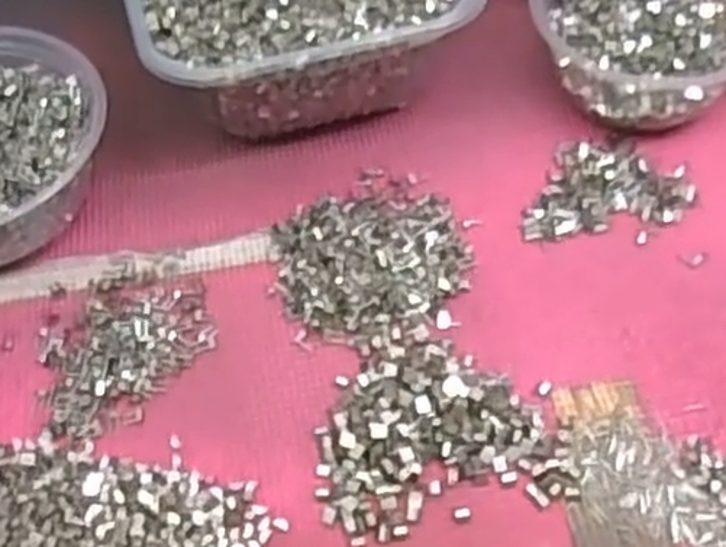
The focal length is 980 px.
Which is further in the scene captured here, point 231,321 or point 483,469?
point 231,321

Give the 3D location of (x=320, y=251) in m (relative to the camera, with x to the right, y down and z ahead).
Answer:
(-0.020, -0.010, 0.467)

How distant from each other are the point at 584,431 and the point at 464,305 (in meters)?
0.08

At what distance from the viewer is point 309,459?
413 mm

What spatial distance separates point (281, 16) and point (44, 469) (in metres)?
0.24

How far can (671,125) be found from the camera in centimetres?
48.9

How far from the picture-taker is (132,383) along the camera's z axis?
1.423 ft

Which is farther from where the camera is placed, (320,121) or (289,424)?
(320,121)

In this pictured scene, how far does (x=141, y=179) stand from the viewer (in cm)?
50.3

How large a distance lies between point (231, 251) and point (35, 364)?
0.10m

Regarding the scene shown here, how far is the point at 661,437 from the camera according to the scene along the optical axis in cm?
41.4

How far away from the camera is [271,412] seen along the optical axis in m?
0.43

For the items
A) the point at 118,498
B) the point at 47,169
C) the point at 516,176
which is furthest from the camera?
the point at 516,176

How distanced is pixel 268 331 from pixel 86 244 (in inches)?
4.26

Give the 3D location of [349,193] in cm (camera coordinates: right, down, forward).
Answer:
(-0.7, -4.1, 49.6)

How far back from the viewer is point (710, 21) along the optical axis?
506mm

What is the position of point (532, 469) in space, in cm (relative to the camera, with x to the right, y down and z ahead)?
(6.9, 7.9, 40.6)

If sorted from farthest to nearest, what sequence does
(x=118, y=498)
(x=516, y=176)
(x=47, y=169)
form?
1. (x=516, y=176)
2. (x=47, y=169)
3. (x=118, y=498)

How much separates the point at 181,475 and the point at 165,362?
56 millimetres

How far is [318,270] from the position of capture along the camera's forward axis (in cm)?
46.0

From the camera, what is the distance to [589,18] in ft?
1.68

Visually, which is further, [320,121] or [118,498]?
[320,121]

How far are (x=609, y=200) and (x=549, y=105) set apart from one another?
0.232 ft
